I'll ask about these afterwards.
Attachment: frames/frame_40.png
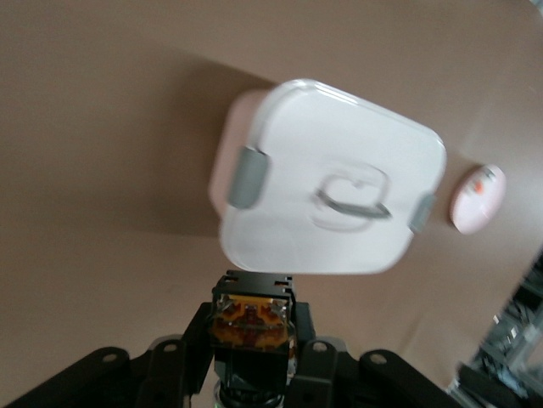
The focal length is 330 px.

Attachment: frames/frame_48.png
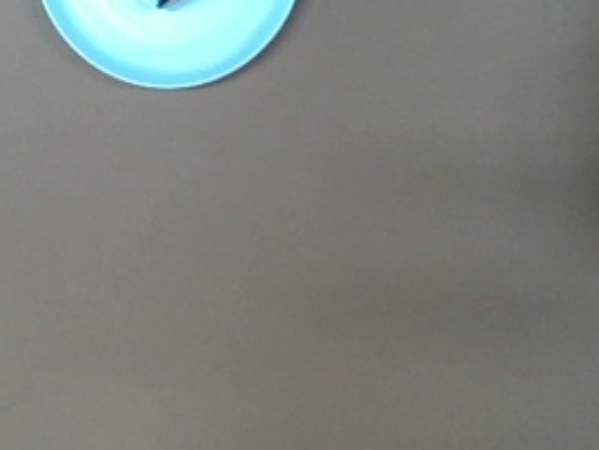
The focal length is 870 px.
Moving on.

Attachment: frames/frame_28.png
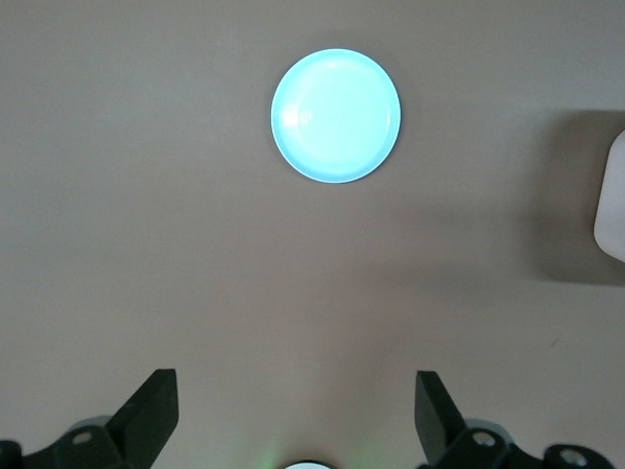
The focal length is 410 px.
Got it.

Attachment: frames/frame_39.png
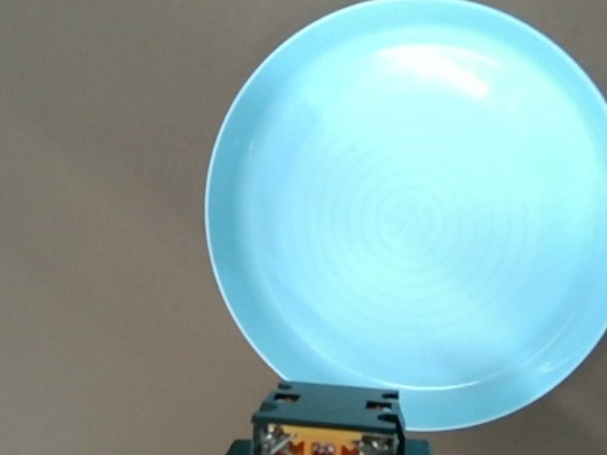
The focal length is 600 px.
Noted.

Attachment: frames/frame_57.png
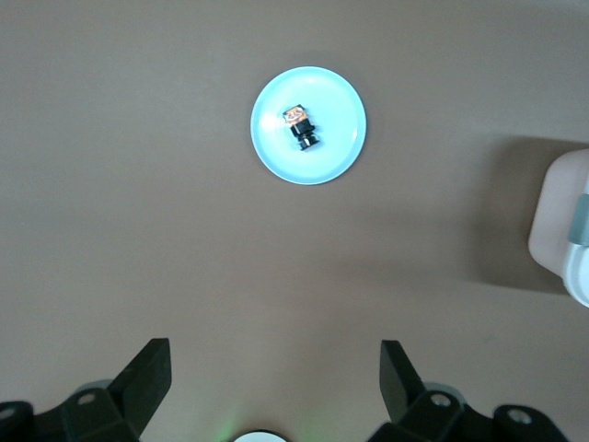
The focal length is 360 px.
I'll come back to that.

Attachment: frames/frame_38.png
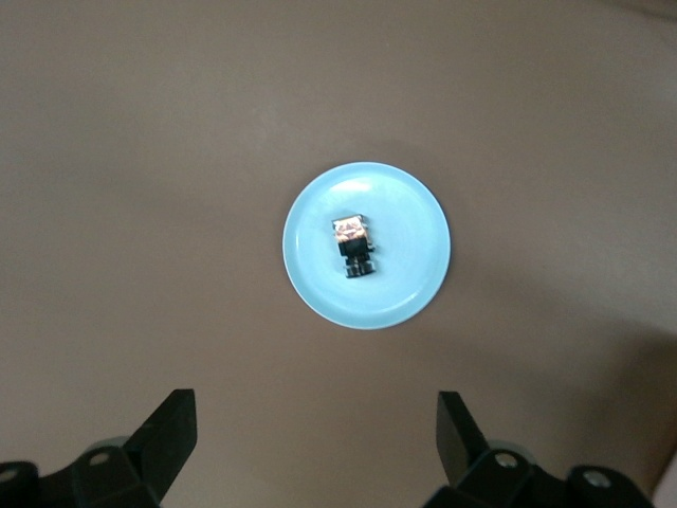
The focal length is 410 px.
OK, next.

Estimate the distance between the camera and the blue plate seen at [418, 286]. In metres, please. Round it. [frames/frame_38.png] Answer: It's 0.46 m away.
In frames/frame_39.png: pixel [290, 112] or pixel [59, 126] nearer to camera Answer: Pixel [290, 112] is closer to the camera.
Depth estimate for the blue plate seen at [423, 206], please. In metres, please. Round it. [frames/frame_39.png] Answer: Approximately 0.26 m.
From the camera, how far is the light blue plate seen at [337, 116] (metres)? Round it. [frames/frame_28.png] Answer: The light blue plate seen at [337, 116] sits about 0.59 m away.
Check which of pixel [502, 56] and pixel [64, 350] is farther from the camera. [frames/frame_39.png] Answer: Pixel [64, 350] is deeper.
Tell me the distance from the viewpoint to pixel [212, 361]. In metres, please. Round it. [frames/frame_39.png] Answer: The depth is 0.32 m.
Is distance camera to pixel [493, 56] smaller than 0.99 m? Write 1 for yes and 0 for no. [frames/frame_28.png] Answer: 1
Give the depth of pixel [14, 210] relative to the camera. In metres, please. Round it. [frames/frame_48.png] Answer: Roughly 0.62 m.
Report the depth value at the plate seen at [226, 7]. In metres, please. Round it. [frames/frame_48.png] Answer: 0.60 m, roughly.
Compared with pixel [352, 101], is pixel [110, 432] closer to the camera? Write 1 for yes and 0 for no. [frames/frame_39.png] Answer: 0
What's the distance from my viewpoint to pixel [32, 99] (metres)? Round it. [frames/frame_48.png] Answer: It's about 0.60 m away.
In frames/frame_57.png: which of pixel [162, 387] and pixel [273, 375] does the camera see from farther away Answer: pixel [273, 375]
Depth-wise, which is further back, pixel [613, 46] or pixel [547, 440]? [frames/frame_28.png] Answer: It's pixel [547, 440].
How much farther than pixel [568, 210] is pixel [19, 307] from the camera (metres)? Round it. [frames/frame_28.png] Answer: Depth difference is 0.10 m.
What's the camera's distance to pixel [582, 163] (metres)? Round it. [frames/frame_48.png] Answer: The camera is 0.64 m from pixel [582, 163].
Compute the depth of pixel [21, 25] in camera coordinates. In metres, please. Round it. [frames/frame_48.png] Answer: About 0.59 m.
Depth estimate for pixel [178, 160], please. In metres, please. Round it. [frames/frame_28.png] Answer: The camera is 0.63 m from pixel [178, 160].
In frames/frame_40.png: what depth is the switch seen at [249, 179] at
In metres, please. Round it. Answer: 0.35 m.
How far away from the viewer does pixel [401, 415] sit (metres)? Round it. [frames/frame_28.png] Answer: The depth is 0.69 m.
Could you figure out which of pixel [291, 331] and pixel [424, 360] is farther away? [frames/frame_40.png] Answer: Pixel [424, 360] is deeper.
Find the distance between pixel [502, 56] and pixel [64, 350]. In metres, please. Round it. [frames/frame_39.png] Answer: I get 0.28 m.
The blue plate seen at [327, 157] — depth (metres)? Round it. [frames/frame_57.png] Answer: The depth is 0.60 m.
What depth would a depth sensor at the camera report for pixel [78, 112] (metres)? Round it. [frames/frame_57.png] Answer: Roughly 0.61 m.
